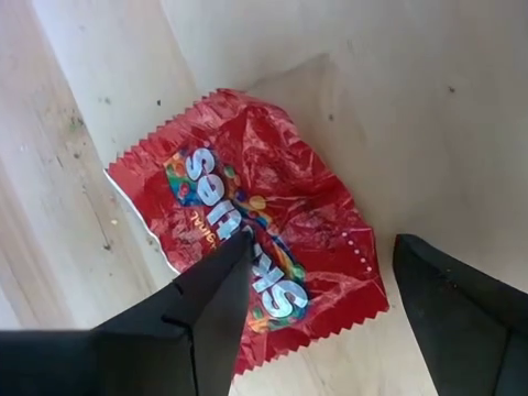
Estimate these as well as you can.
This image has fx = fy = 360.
Should you shift left or right to be lined up with the red candy packet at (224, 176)?
Options: right | left

left

quick one: wrist camera frame, up or down for the fingers to point at the red candy packet
Options: down | up

up

